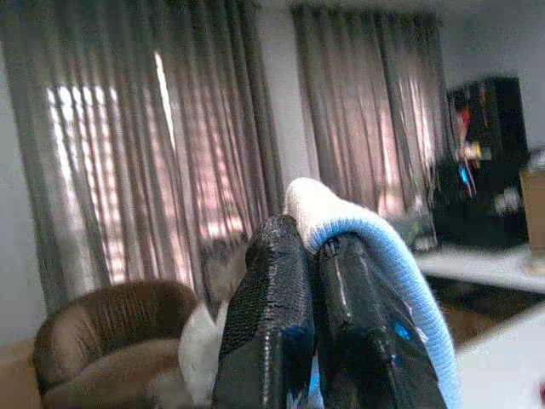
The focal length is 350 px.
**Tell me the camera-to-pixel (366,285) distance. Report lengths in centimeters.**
~6.4 cm.

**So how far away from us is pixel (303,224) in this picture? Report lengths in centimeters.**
~8.7 cm.

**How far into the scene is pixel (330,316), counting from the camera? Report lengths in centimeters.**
~6.2 cm.

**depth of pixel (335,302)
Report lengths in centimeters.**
~6.3 cm.

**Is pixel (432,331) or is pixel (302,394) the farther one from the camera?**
Pixel (432,331).

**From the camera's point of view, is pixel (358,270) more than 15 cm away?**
Nope.

